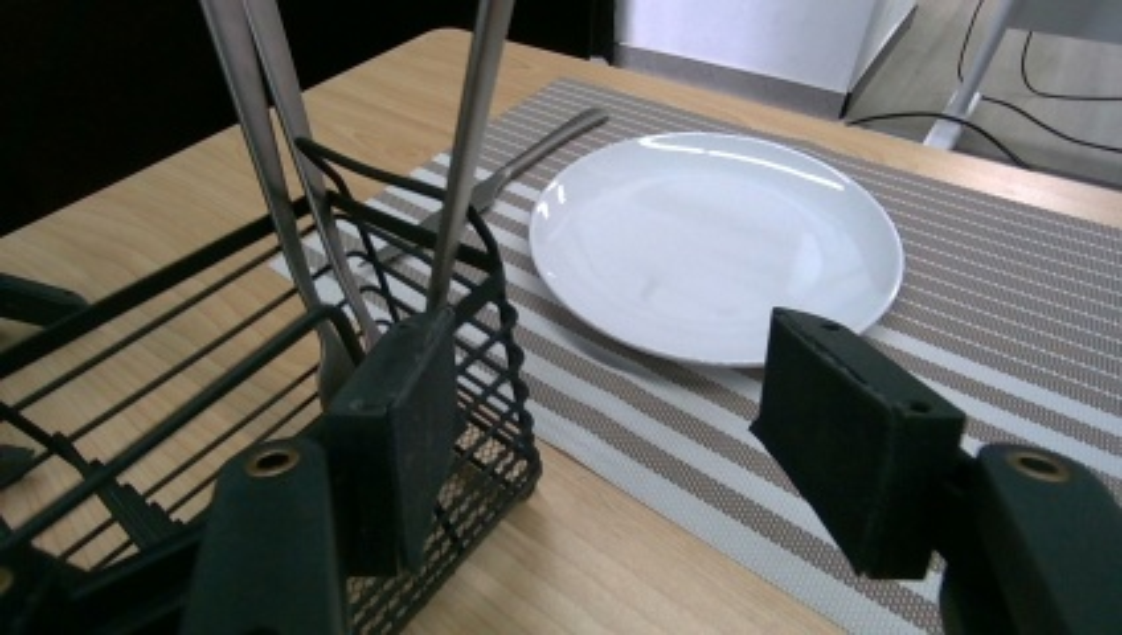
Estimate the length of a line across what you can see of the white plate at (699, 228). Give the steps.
Real size ~ 19.4 cm
Opposite edges: (533, 248), (901, 248)
Apparent size = 901 - 533 = 368 px
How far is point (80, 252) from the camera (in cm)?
36.7
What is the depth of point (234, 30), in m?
0.155
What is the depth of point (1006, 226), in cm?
33.4
